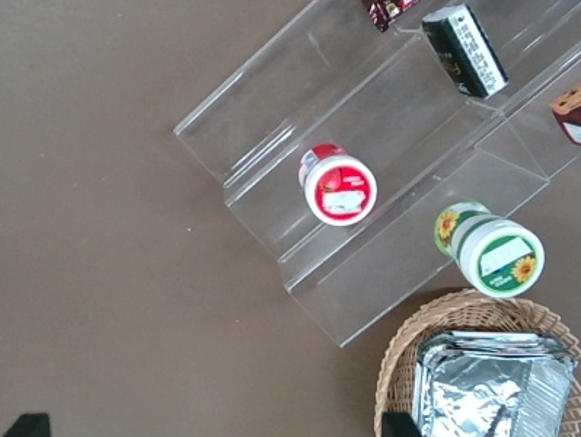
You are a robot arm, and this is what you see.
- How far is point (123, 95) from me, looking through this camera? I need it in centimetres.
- 56.1 cm
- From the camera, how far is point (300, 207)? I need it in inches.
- 23.5 in
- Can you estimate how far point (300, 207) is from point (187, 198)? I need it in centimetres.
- 11.8 cm
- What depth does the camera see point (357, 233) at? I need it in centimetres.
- 57.3 cm
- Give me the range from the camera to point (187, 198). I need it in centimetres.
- 59.9 cm
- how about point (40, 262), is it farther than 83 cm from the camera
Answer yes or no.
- No
